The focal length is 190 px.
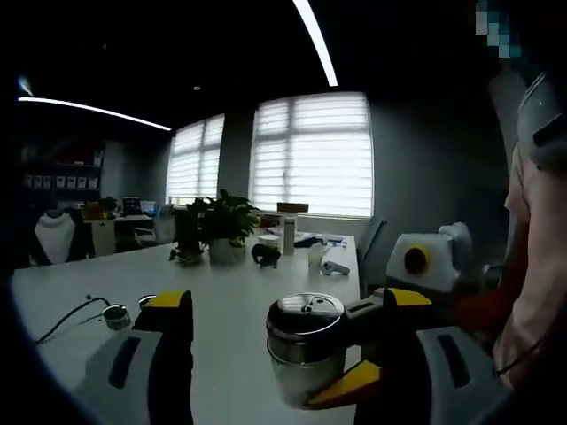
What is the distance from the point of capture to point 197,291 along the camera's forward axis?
0.541m

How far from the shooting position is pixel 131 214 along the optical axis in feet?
7.372

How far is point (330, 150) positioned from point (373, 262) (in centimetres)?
151.3

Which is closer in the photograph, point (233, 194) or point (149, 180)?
point (233, 194)

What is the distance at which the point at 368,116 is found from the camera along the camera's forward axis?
2030 millimetres

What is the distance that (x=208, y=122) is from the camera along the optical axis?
3.075 metres

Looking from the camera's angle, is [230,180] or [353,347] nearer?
[353,347]

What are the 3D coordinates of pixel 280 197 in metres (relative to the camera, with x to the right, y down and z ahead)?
(-0.123, -0.178, 2.571)

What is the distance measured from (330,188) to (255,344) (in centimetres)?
215.5

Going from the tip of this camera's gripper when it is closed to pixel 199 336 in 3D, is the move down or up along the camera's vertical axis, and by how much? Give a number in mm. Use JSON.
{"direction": "down", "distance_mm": 241}

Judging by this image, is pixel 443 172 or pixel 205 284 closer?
pixel 205 284

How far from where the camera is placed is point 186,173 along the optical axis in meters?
3.295

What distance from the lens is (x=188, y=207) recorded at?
0.880 meters

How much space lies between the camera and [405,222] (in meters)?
1.872

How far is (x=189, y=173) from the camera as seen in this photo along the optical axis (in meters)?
3.261

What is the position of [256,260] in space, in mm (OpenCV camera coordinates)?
(-167, 254, 914)

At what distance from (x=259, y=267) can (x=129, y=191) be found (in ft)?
15.791

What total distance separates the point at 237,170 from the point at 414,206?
8.172ft

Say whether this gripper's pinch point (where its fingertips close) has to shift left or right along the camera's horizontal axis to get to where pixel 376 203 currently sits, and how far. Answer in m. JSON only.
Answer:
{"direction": "right", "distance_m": 1.015}

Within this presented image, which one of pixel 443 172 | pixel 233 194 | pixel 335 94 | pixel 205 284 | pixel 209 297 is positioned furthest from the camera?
pixel 233 194

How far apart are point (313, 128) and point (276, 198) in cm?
110.0

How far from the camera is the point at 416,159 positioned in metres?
1.782

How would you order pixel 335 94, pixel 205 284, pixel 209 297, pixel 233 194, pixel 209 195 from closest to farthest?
pixel 209 297, pixel 205 284, pixel 335 94, pixel 233 194, pixel 209 195

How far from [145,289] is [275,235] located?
1.264 metres

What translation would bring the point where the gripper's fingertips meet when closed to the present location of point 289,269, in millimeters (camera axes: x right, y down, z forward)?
(2, 228, 730)

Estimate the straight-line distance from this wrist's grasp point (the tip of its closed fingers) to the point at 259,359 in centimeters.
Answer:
30.3

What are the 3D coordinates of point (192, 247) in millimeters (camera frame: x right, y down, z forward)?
(-552, 210, 950)
